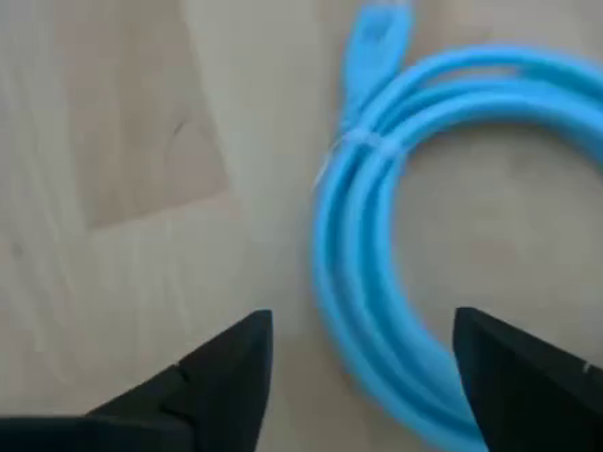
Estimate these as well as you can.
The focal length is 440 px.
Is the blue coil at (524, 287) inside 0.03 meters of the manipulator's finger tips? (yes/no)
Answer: no
